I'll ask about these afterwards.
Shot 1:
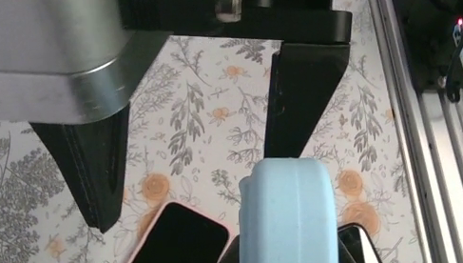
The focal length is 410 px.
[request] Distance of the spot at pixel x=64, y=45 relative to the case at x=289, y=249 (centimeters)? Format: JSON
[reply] {"estimate_cm": 4.4}
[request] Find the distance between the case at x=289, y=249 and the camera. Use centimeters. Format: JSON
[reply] {"estimate_cm": 5.9}
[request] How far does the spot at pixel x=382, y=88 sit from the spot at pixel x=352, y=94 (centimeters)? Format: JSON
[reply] {"estimate_cm": 4.1}
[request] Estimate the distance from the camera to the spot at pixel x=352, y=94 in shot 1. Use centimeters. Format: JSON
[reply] {"estimate_cm": 48.1}
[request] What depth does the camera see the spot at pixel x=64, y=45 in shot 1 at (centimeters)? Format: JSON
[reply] {"estimate_cm": 6.3}
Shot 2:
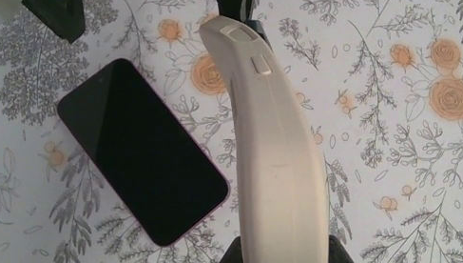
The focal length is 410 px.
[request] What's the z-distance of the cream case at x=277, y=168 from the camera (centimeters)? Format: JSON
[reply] {"estimate_cm": 7.0}
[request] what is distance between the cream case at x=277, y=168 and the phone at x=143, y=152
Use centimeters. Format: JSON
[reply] {"estimate_cm": 27.2}
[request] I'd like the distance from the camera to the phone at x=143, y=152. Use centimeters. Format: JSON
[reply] {"estimate_cm": 33.2}
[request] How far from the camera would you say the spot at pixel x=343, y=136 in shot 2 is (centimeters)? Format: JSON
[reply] {"estimate_cm": 33.0}
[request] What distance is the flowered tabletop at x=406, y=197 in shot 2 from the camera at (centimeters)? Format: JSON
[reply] {"estimate_cm": 31.6}
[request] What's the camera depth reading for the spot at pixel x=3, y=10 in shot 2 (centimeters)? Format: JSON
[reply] {"estimate_cm": 11.7}
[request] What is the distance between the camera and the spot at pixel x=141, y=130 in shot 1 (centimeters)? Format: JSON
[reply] {"estimate_cm": 45.0}
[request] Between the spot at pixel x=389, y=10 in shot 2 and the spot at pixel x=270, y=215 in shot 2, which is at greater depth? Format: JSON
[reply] {"estimate": "spot at pixel x=389, y=10 in shot 2"}
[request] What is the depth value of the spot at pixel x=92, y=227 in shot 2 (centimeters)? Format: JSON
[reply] {"estimate_cm": 33.0}
